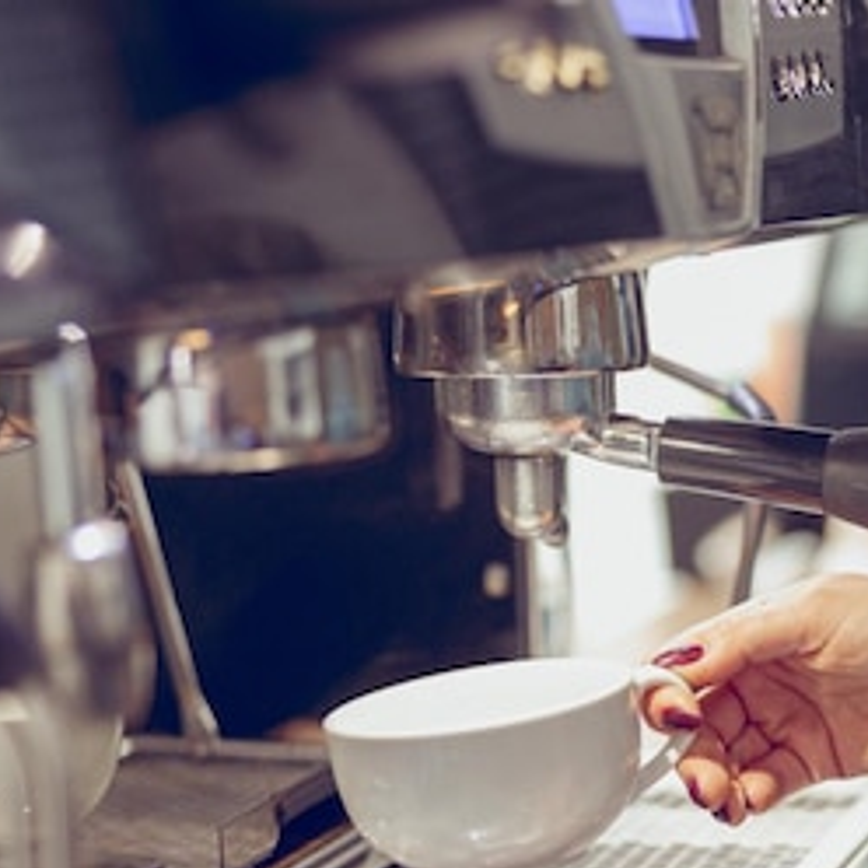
How much more remote from the camera is the white ceramic cup at x=498, y=764 than the spot at x=103, y=295? ~22.4 cm
How much more remote from the camera is the spot at x=824, y=747 than the spot at x=208, y=8? ~45.1 cm
How much more remote from the camera is the portafilter handle at x=831, y=474 than the spot at x=369, y=222? ~27.9 cm
